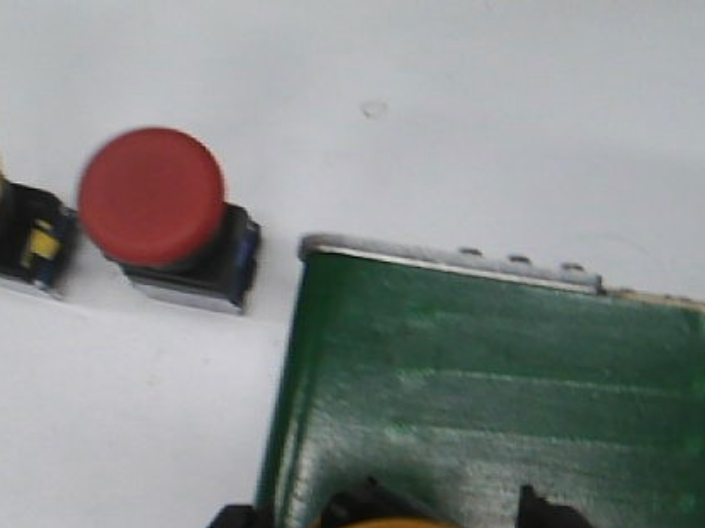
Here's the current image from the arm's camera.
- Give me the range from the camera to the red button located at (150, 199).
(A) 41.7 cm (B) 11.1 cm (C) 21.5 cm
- (C)
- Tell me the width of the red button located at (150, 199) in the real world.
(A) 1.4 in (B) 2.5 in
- (A)
